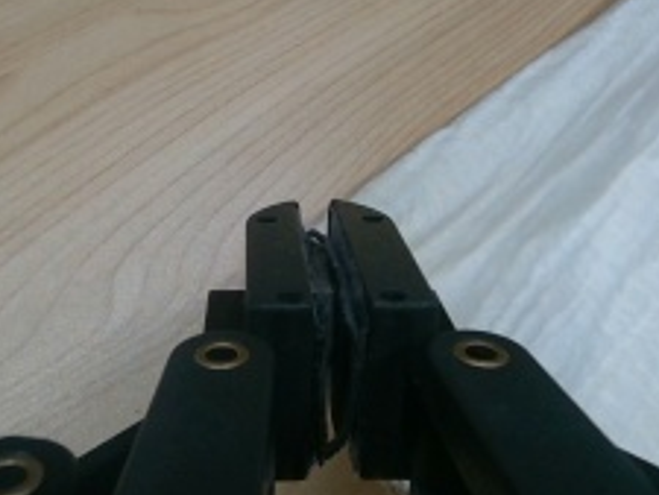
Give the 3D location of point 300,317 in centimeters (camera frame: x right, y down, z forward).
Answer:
(-0.4, 0.9, 8.4)

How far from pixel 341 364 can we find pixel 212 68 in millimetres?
124

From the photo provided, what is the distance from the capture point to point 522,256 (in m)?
0.173

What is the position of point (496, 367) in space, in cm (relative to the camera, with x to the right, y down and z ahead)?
(1.9, 1.4, 7.5)

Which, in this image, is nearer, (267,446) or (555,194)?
(267,446)

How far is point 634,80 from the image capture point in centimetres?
21.7

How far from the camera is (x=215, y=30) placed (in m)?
0.197

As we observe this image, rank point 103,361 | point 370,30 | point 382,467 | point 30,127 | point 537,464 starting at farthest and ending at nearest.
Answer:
point 370,30 > point 30,127 > point 103,361 > point 382,467 > point 537,464

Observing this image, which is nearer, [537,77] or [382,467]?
[382,467]

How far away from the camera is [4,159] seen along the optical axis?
0.160m

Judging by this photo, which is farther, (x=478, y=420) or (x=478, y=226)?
(x=478, y=226)

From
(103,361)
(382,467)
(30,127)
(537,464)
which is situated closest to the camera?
(537,464)

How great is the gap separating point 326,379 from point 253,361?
2.1 cm

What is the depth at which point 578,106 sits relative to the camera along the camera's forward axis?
8.11 inches

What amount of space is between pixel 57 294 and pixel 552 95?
6.23 inches

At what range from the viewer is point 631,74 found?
218 millimetres

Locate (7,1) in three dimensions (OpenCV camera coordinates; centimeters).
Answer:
(-9.9, -7.6, 18.8)

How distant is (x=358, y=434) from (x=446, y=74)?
14.5 centimetres

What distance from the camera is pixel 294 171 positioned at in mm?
175

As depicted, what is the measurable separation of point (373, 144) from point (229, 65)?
0.050m

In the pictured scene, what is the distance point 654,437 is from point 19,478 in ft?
0.474

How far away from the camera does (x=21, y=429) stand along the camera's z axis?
0.421ft

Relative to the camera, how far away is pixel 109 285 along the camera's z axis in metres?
0.148
